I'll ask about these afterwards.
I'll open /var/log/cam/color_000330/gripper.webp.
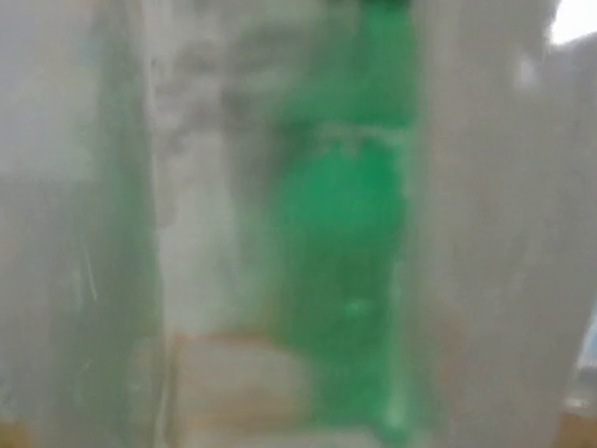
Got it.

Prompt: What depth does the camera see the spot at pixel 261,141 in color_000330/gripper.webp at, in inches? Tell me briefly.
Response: Estimated at 9.0 inches.

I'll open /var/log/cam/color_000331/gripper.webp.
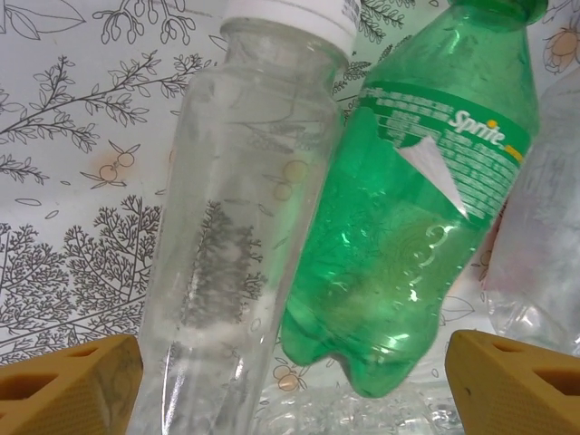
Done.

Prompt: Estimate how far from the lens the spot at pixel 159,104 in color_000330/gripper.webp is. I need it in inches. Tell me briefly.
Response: Its depth is about 8.8 inches.

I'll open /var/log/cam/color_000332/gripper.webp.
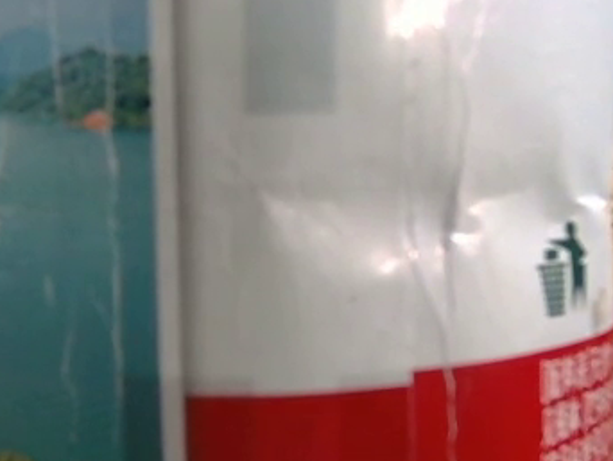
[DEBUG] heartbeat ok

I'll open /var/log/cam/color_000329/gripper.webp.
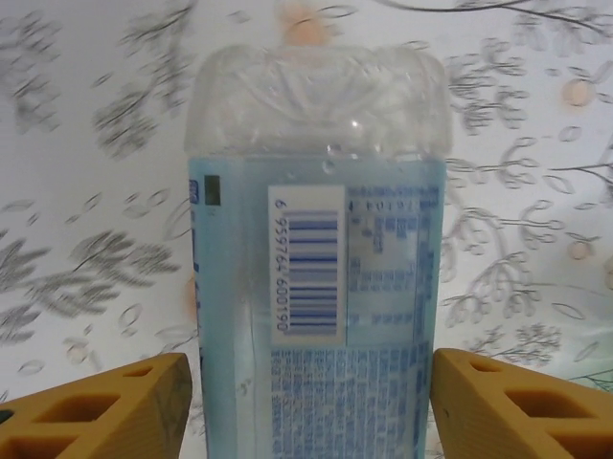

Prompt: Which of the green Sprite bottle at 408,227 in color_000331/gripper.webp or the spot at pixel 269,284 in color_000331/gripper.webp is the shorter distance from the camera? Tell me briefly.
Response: The green Sprite bottle at 408,227 in color_000331/gripper.webp, it seems.

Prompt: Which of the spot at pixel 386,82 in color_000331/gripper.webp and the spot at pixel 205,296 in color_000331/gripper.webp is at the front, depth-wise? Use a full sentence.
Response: It looks like the spot at pixel 386,82 in color_000331/gripper.webp is nearer.

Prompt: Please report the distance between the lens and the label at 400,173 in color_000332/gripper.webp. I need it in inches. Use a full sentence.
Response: The camera is 2.0 inches from the label at 400,173 in color_000332/gripper.webp.

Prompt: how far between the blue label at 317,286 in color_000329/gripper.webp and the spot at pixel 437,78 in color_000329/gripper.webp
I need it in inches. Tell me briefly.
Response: About 3.4 inches.

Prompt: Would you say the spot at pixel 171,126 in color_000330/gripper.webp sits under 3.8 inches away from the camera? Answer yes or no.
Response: No

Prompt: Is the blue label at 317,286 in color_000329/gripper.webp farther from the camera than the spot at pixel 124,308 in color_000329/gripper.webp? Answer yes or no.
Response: No

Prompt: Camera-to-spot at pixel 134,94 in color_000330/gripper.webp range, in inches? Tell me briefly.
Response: 8.7 inches.

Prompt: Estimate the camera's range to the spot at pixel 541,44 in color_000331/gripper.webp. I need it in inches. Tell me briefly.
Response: 6.4 inches from the camera.

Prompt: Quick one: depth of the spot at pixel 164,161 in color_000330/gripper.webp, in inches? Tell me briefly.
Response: About 8.8 inches.

